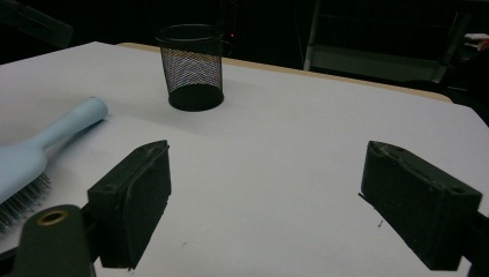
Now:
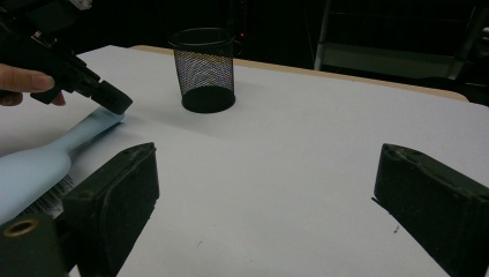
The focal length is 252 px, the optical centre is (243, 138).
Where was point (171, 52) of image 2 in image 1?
[158, 50]
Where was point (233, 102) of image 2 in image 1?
[221, 100]
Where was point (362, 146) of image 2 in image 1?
[351, 145]
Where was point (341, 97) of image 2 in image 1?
[330, 97]
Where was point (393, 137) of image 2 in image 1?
[382, 136]
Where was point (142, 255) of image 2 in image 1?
hidden
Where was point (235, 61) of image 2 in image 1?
[224, 60]
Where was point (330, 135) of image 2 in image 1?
[319, 134]
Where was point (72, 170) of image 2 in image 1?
[48, 168]
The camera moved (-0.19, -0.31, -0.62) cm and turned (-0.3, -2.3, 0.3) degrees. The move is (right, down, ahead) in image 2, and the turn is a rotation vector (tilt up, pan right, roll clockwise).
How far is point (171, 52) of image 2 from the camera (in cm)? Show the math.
In image 1: (158, 50)
Lens distortion: small
Corrected for the turn = (158, 50) rotated by (0.3, 2.3, -0.3) degrees = (169, 50)
Parallax in x = 169 − 171 = -2 px, too small to triangulate
Estimated depth ≈ 66.4 cm
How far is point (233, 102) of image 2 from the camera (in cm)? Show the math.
In image 1: (221, 100)
Lens distortion: small
Corrected for the turn = (221, 100) rotated by (0.3, 2.3, -0.3) degrees = (231, 99)
Parallax in y = 99 − 102 = -3 px, too small to triangulate
Estimated depth ≈ 38.2 cm
